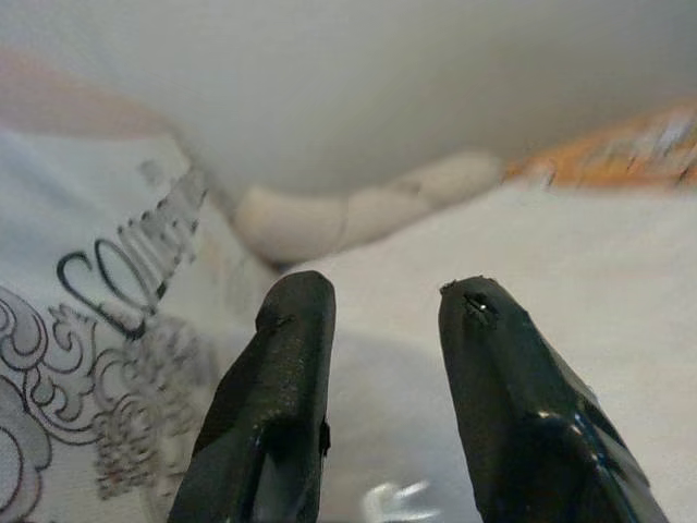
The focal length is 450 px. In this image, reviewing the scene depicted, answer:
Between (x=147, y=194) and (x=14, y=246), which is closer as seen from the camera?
(x=14, y=246)

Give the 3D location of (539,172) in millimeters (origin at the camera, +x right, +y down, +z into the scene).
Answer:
(483, -239, 1159)

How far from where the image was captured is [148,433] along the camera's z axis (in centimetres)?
20.3

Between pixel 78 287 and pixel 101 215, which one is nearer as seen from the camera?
pixel 78 287

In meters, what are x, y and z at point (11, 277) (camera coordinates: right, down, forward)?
(-0.141, 0.005, 0.181)

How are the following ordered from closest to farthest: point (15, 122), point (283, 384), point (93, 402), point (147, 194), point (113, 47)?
point (283, 384), point (93, 402), point (15, 122), point (147, 194), point (113, 47)

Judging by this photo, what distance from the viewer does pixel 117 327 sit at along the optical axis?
233mm

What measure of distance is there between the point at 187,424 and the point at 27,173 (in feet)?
0.547

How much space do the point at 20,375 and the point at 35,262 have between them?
0.068 metres

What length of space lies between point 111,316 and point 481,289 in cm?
21.2

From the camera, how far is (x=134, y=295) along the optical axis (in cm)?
27.3

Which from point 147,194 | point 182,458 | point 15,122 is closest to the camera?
point 182,458

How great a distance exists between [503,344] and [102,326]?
211 millimetres

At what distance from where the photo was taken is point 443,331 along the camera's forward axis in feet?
0.304

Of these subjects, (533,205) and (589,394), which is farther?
(533,205)

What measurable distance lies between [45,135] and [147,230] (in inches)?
3.83

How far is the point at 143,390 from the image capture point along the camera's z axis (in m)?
0.219

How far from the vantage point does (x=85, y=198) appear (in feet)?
0.965

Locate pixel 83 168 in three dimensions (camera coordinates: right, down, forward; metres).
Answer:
(-0.199, -0.070, 0.323)

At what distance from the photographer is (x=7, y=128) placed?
0.852ft

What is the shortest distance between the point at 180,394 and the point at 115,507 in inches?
3.62

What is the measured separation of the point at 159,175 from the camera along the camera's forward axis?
0.523 m

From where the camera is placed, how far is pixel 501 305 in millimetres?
81
